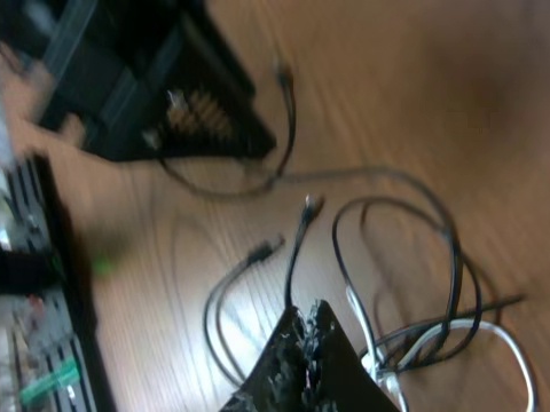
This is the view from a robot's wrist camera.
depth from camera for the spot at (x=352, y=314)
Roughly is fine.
about 36 cm
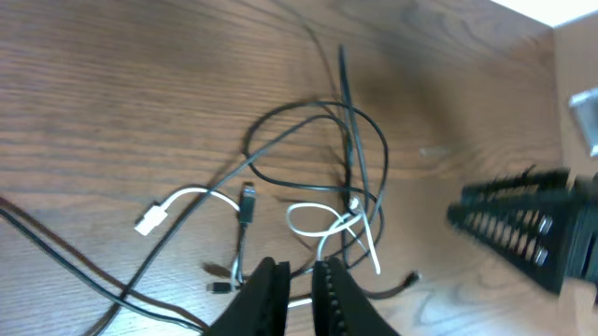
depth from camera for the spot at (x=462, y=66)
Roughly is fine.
about 55 cm
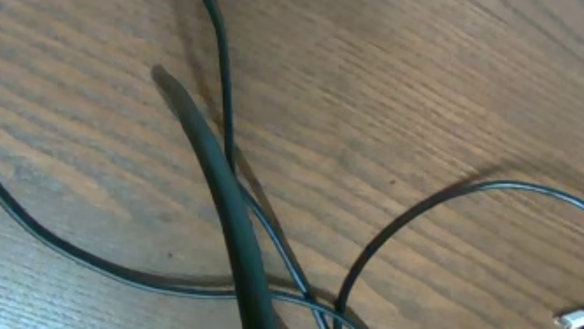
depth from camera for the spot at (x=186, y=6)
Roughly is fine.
about 30 cm
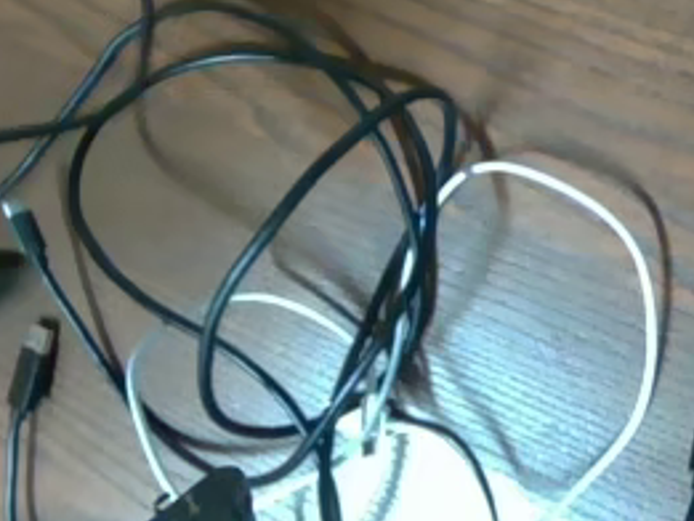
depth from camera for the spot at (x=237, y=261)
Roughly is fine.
about 37 cm
